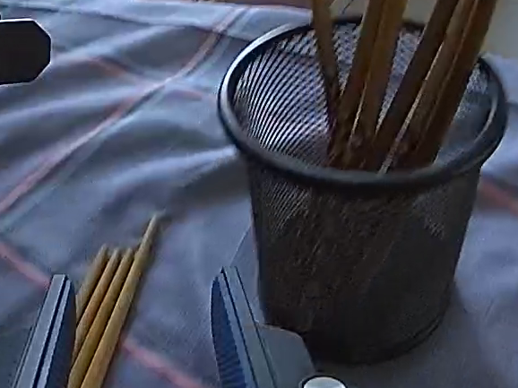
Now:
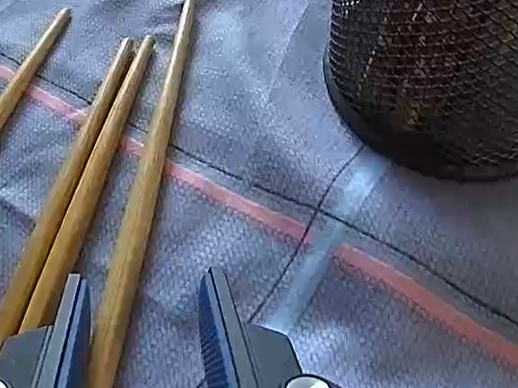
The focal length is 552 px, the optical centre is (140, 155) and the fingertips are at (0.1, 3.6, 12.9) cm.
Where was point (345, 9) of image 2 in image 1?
[266, 243]
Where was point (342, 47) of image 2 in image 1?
[264, 269]
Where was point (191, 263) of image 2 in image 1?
out of view
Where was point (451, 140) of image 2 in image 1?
[337, 338]
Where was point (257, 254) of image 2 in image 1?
out of view
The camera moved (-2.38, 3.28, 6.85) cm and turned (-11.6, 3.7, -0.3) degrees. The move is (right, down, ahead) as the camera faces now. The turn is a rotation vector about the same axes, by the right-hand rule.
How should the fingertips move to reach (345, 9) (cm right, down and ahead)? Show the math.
Match in image 1: (266, 243)
Lens distortion: too large to triangulate
Estimated depth ≈ 13.7 cm
Right of the camera ≈ 5.5 cm
Down from the camera ≈ -3.9 cm
Offset = (right, down, depth) − fingertips = (5.5, -3.9, 13.7) − (0.1, 3.6, 12.9) = (5.4, -7.5, 0.8) cm
Would closing now pinch that exact spot? no
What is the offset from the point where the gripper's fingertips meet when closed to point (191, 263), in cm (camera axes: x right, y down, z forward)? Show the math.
Match in image 1: out of view, so can't triangulate
Estimated depth ≈ 13.7 cm
Right of the camera = (x − centre x) × depth ÷ focal length = (191 − 140) × 13.7 ÷ 552 = 1.3 cm
Down from the camera = (y − centre y) × depth ÷ focal length = (263 − 155) × 13.7 ÷ 552 = 2.7 cm
Offset = (right, down, depth) − fingertips = (1.3, 2.7, 13.7) − (0.1, 3.6, 12.9) = (1.2, -0.9, 0.8) cm
Would closing now pinch that exact spot? maybe
